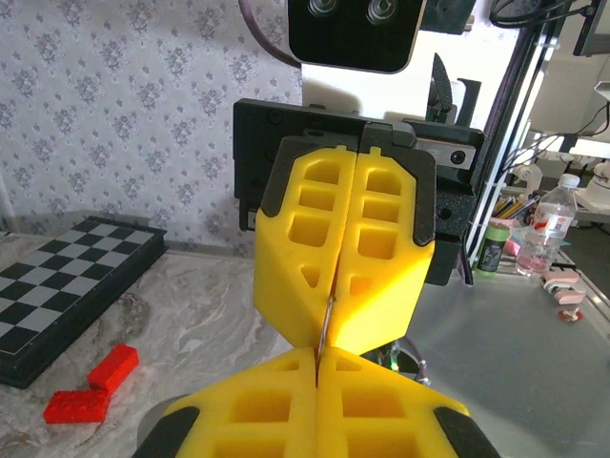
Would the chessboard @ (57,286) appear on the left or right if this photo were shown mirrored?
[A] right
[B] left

A

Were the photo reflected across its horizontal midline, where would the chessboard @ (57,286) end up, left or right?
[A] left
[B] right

A

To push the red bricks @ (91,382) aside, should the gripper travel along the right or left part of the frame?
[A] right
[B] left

B

